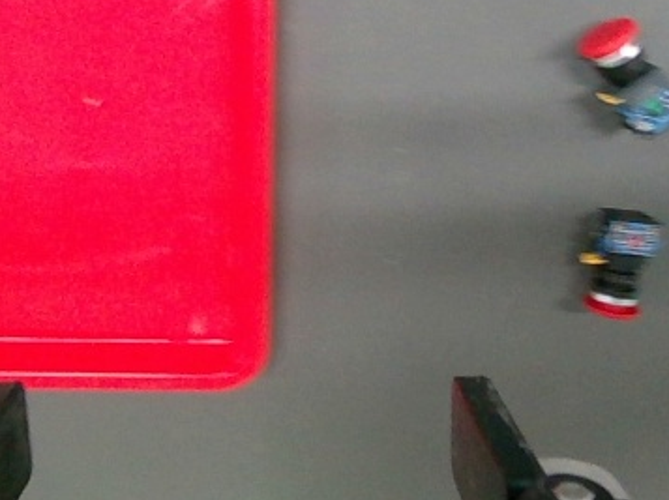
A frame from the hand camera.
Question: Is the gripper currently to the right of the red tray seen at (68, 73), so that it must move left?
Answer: Yes.

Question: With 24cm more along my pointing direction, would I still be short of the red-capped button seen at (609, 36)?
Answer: Yes.

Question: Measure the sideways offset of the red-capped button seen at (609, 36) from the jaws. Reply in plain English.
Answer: The sideways correction needed to align the end effector with the red-capped button seen at (609, 36) is 22.0cm to the right.

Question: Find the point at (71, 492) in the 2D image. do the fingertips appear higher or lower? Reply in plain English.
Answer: In the 2D image, the fingertips appear higher than the point at (71, 492).

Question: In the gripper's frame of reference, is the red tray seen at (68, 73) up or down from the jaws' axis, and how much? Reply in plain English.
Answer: The up/down offset of the red tray seen at (68, 73) from the tool axis, in the gripper frame, is 8.6cm up.

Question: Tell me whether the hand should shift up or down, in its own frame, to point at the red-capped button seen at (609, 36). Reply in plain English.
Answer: In the gripper frame, the vertical direction toward the red-capped button seen at (609, 36) is up.

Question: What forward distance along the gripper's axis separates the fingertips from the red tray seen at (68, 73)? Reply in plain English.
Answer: Ignoring sideways offset, the red tray seen at (68, 73) is ahead of the fingertips along the tool axis by 33.6cm.

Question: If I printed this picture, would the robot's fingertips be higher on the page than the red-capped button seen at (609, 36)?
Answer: No.

